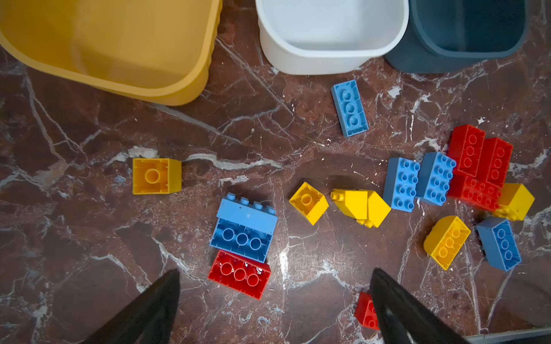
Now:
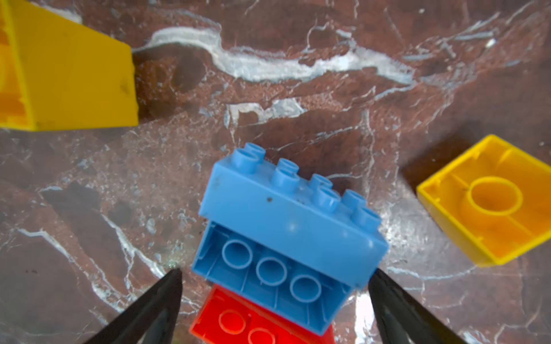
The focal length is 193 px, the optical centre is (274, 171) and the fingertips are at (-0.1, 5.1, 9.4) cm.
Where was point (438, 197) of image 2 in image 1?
[293, 202]
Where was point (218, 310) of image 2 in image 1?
[220, 264]
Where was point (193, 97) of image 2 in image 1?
[205, 177]
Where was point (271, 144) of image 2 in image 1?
[237, 192]
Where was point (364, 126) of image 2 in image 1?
[269, 182]
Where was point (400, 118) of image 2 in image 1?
[280, 178]
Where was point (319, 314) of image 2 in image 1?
[261, 254]
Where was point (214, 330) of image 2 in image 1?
[218, 275]
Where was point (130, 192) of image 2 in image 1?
[170, 222]
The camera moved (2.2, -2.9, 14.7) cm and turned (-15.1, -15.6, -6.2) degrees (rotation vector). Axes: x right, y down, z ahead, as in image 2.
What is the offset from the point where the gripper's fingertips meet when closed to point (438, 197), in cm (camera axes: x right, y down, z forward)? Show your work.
Match in image 1: (293, 202)
Lens distortion: small
With the camera's turn undone = (293, 202) rotated by (15.1, 15.6, 6.2) degrees = (348, 156)
Disparity in x = 348 − 438 = -90 px
Pixels from centre = 348 − 274 = 74 px
Depth = (focal length × move right − pixels from centre × move ahead) / disparity = (193 × 2.2 − 74 × 14.7) / (-90) = (424.6 − 1087.8) / (-90) = -663.2 / (-90) = 7.4 cm
Right of the camera = (x − centre x) × depth / focal length = (438 − 274) × 7.4 / 193 = 6.3 cm
Down from the camera = (y − centre y) × depth / focal length = (197 − 171) × 7.4 / 193 = 1.0 cm
Offset = (right, down, depth) − fingertips = (6.3, 1.0, 7.4) − (-0.1, 5.1, 9.4) = (6.4, -4.1, -2.0) cm
Is that point where the fingertips would close? no
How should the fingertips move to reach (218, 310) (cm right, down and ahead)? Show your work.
Match in image 1: (220, 264)
Lens distortion: small
With the camera's turn undone = (220, 264) rotated by (15.1, 15.6, 6.2) degrees = (270, 202)
Disparity in y = 202 − 310 = -108 px
Pixels from centre = 202 − 171 = 31 px
Depth = (focal length × move down − pixels from centre × move ahead) / disparity = (193 × (-2.9) − 31 × 14.7) / (-108) = (-559.7 − 455.7) / (-108) = -1015.4 / (-108) = 9.4 cm
Right of the camera ≈ -2.7 cm
Down from the camera ≈ 6.4 cm
Offset = (right, down, depth) − fingertips = (-2.7, 6.4, 9.4) − (-0.1, 5.1, 9.4) = (-2.6, 1.3, 0.0) cm
Is that point where the fingertips would close? maybe
